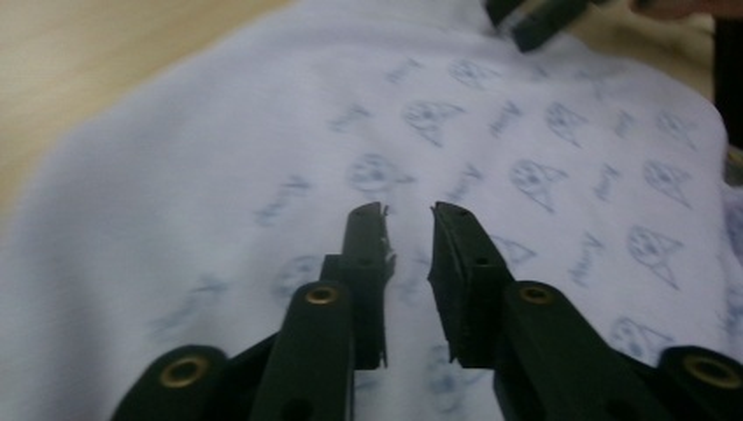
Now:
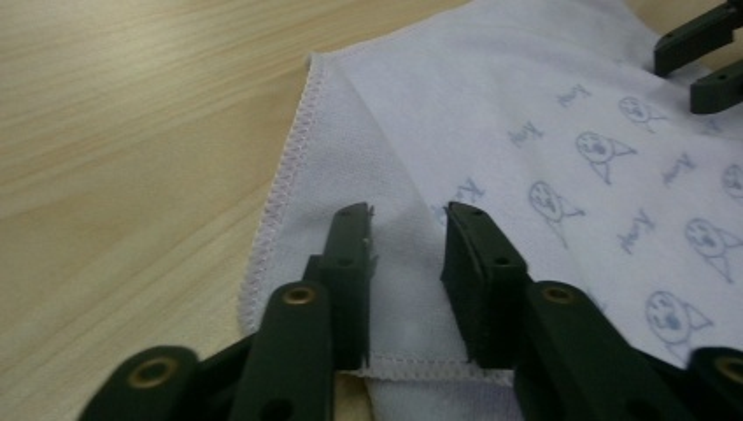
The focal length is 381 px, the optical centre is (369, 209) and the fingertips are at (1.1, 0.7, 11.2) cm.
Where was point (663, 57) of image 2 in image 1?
[493, 10]
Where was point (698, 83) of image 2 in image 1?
[518, 27]
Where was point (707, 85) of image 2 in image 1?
[525, 27]
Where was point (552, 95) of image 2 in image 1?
[381, 74]
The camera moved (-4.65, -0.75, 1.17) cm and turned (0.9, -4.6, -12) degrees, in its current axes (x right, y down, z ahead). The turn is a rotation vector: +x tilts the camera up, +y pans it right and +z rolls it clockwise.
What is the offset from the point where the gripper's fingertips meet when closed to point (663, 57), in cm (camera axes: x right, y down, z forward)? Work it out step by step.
In image 1: (493, 10)
Lens distortion: small
With the camera's turn undone = (493, 10) rotated by (-0.9, 4.6, 12) degrees = (566, 45)
Parallax in x = 566 - 663 = -97 px
Pixels from centre = 566 - 369 = 197 px
Depth = (focal length * move right - pixels from centre * move ahead) / parallax = (381 * (-4.65) - 197 * 1.17) / (-97) = (-1771.65 - 230.49) / (-97) = -2002.14 / (-97) = 20.6 cm
Right of the camera ≈ 16.1 cm
Down from the camera ≈ -8.4 cm
From the fingertips = (right, down, depth) - fingertips = (16.1, -8.4, 20.6) - (1.1, 0.7, 11.2) = (15.0, -9.1, 9.4) cm
Is that point where the fingertips would close? no
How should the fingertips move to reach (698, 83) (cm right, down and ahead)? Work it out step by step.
In image 1: (518, 27)
Lens distortion: small
With the camera's turn undone = (518, 27) rotated by (-0.9, 4.6, 12) degrees = (589, 66)
Parallax in x = 589 - 698 = -109 px
Pixels from centre = 589 - 369 = 220 px
Depth = (focal length * move right - pixels from centre * move ahead) / parallax = (381 * (-4.65) - 220 * 1.17) / (-109) = (-1771.65 - 257.4) / (-109) = -2029.05 / (-109) = 18.6 cm
Right of the camera = (x - centre x) * depth / focal length = (698 - 369) * 18.6 / 381 = 16.1 cm
Down from the camera = (y - centre y) * depth / focal length = (83 - 209) * 18.6 / 381 = -6.2 cm
From the fingertips = (right, down, depth) - fingertips = (16.1, -6.2, 18.6) - (1.1, 0.7, 11.2) = (15.0, -6.9, 7.4) cm
Is that point where the fingertips would close? no
